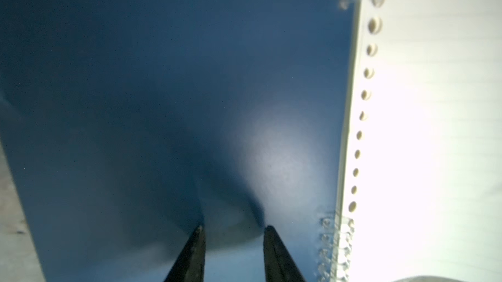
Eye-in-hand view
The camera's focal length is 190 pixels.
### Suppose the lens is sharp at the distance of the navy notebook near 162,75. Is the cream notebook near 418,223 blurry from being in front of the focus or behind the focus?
behind the focus

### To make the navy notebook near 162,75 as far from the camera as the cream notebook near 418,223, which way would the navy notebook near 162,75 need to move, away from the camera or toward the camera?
away from the camera

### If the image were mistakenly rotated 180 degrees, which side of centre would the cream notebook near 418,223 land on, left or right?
left

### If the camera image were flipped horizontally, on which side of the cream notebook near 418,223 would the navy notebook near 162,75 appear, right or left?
right

